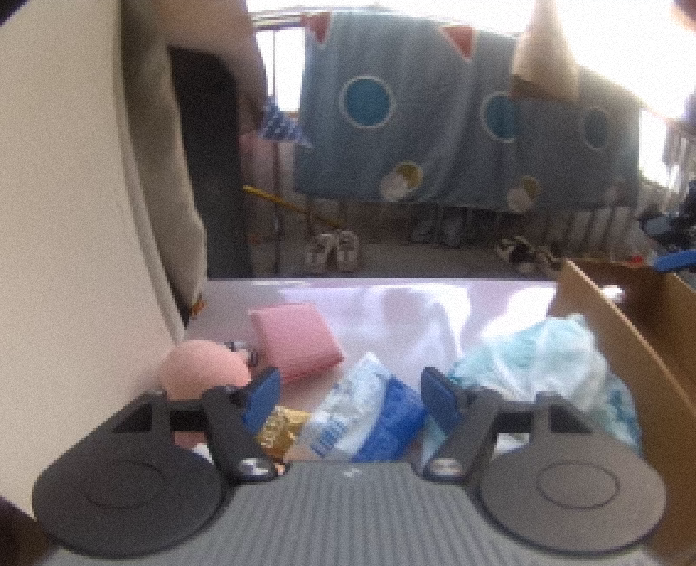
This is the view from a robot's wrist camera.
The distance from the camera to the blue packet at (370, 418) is 10.1 inches.
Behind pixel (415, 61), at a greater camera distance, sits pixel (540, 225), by 16.4 inches.
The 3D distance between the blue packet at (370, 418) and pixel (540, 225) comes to 61.9 inches.
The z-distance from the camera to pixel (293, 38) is 39.6 inches.
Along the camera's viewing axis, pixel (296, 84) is 44.3 inches out.
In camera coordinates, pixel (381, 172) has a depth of 50.9 inches.
